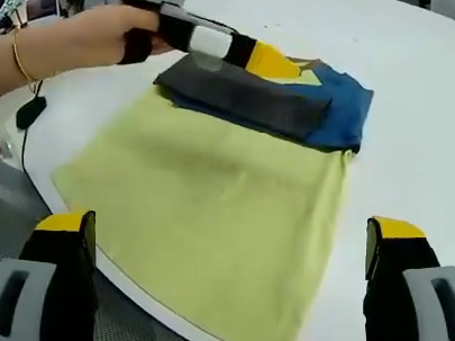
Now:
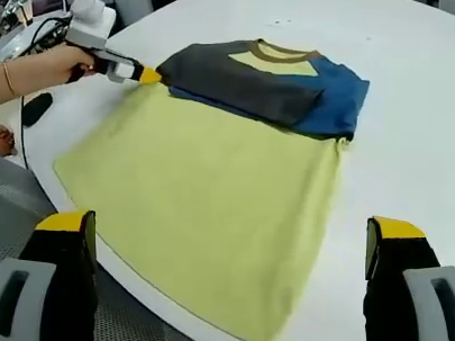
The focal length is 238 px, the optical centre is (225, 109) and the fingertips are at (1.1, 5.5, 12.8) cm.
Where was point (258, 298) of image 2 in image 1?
[266, 311]
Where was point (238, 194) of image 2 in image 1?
[245, 206]
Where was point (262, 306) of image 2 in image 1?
[272, 320]
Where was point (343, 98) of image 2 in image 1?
[348, 109]
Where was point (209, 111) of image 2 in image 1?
[214, 123]
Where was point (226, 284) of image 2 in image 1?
[234, 298]
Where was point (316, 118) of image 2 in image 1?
[323, 130]
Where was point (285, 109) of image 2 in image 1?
[295, 121]
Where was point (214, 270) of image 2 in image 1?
[218, 282]
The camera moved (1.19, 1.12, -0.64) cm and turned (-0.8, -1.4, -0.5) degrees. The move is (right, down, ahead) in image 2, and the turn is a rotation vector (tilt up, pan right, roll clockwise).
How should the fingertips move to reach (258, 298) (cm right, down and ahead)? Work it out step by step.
Match in image 1: (266, 311)
Lens distortion: too large to triangulate
Estimated depth ≈ 15.5 cm
Right of the camera ≈ 2.9 cm
Down from the camera ≈ 16.2 cm
From the fingertips = (right, down, depth) - fingertips = (2.9, 16.2, 15.5) - (1.1, 5.5, 12.8) = (1.8, 10.7, 2.7) cm
Would closing now pinch that exact spot? no
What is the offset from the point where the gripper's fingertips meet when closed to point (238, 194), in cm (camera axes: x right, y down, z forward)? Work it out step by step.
Match in image 1: (245, 206)
Lens distortion: small
With the camera's turn undone = (245, 206) rotated by (0.8, 1.4, 0.5) degrees = (250, 203)
Shift in x = 250 - 238 = 12 px
Pixels from centre = 250 - 225 = 25 px
Depth = (focal length · move right - pixels from centre · move ahead) / shift = (238 · 1.19 - 25 · (-0.64)) / 12 = (283.22 - (-16)) / 12 = 299.22 / 12 = 24.9 cm
Right of the camera ≈ 1.5 cm
Down from the camera ≈ 9.2 cm
From the fingertips = (right, down, depth) - fingertips = (1.5, 9.2, 24.9) - (1.1, 5.5, 12.8) = (0.4, 3.7, 12.1) cm
Would closing now pinch that exact spot? no
